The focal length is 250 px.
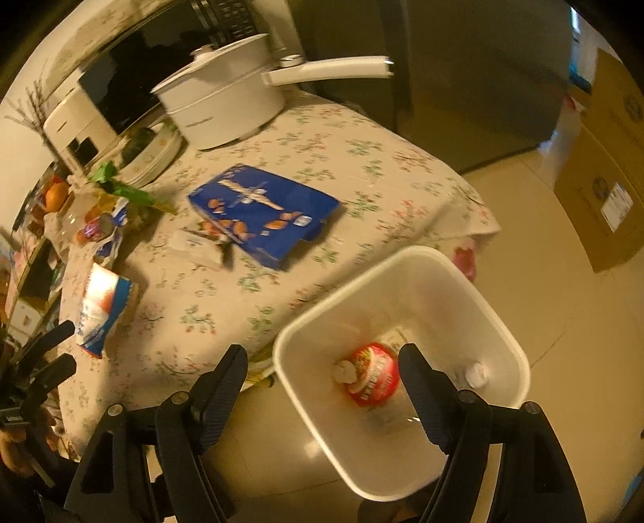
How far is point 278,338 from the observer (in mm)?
259

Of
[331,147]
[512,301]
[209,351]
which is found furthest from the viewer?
[512,301]

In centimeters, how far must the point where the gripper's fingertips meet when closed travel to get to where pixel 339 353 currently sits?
32.6

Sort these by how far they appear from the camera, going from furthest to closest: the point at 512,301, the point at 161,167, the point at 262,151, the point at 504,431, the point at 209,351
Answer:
the point at 512,301 > the point at 161,167 > the point at 262,151 > the point at 209,351 > the point at 504,431

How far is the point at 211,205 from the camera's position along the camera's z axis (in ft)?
0.82

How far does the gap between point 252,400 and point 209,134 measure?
0.54 metres

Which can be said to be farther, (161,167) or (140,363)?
(161,167)

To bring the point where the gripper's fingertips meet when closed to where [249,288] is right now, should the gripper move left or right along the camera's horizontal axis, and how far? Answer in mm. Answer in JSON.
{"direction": "left", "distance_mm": 73}

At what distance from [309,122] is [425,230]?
0.904ft

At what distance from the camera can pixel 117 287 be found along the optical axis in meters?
0.24

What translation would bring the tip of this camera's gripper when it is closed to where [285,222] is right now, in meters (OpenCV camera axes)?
(-0.036, -0.092, 0.092)

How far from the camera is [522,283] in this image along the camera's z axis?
1.504 feet

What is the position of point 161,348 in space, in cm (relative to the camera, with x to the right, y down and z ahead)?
(-18.3, 7.4, 23.0)

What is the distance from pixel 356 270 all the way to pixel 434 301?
14.5 cm

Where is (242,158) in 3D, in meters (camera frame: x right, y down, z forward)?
(-0.132, -0.202, 0.351)

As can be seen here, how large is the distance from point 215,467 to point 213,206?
1.891 feet

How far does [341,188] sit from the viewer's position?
26.8 cm

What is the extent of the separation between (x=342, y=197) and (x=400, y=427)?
401mm

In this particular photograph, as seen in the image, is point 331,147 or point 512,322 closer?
point 331,147

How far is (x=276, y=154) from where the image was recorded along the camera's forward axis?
33.1 centimetres

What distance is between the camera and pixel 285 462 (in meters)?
0.42

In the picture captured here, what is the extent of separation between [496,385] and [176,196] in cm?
55.3

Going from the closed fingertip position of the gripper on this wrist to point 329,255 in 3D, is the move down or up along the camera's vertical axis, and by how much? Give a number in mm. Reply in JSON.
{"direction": "up", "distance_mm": 62}

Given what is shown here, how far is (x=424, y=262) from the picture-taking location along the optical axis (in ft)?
0.90

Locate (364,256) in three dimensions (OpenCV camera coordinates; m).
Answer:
(0.038, -0.025, 0.231)

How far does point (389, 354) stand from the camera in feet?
1.48
